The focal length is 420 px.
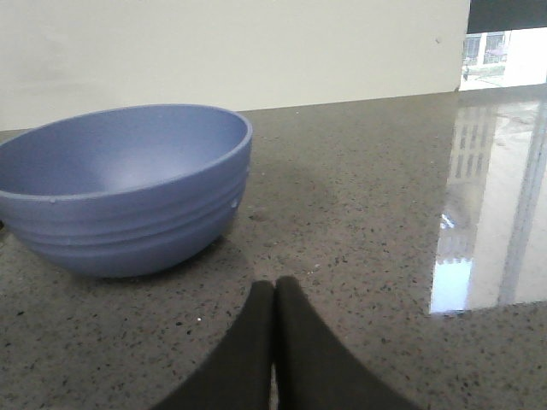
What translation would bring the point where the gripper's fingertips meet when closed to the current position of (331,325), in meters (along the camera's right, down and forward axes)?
(0.025, 0.030, 0.084)

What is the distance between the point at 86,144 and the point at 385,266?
0.743ft

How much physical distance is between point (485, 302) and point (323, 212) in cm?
12.1

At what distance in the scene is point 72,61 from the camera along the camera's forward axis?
52.4cm

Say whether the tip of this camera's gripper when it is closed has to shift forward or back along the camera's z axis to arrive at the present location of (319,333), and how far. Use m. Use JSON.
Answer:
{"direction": "back", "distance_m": 0.033}

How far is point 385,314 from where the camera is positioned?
0.676ft

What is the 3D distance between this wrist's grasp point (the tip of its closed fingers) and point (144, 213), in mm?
94

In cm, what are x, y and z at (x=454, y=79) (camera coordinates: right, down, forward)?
(25.2, -16.5, 59.8)

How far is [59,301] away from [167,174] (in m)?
0.12

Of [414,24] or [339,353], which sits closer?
[339,353]

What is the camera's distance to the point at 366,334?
0.20m

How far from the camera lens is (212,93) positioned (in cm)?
56.2

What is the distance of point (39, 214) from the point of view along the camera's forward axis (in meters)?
0.18

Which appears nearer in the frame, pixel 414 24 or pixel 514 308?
pixel 514 308

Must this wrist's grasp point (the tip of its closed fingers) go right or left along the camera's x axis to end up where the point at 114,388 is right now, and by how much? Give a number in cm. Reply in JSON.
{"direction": "left", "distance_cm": 6.9}

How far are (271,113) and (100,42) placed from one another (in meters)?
0.23

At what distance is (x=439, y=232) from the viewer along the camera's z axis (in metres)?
0.27

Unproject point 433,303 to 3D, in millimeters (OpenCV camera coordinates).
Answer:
(79, 54, 211)

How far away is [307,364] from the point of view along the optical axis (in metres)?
0.07

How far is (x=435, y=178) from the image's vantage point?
13.46 inches

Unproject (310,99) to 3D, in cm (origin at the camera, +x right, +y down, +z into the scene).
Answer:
(4.7, -13.5, 58.3)

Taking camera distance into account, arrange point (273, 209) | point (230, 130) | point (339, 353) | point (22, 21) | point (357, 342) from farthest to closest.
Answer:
point (22, 21) → point (273, 209) → point (230, 130) → point (357, 342) → point (339, 353)

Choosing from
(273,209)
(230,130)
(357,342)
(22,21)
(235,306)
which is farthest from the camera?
(22,21)

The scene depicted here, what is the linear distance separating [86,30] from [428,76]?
0.45m

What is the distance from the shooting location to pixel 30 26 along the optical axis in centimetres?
50.1

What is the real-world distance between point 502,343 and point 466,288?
0.04 m

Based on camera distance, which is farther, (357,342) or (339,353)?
(357,342)
